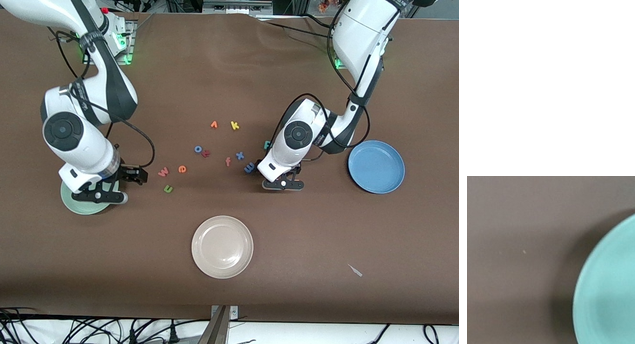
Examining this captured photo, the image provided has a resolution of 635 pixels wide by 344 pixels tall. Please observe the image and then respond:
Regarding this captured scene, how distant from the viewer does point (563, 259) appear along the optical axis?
340 mm

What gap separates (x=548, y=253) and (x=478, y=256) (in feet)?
0.225

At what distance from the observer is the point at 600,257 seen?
0.329 m

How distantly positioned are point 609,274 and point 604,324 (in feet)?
0.168

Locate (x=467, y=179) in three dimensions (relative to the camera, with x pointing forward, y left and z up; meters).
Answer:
(0.310, 0.079, 0.076)

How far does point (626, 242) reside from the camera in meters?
0.340

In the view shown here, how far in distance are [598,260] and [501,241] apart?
0.310 ft

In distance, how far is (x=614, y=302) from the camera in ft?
1.156

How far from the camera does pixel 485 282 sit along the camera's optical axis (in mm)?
332

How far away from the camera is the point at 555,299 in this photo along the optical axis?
34.7cm

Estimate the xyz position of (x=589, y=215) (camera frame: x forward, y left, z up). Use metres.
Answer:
(0.337, -0.036, 0.043)

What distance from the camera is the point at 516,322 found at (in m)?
0.345

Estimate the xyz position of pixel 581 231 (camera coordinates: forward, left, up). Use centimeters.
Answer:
(33.8, -2.8, 2.8)

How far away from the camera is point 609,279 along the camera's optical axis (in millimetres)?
346

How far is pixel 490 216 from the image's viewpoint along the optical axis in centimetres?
32.0
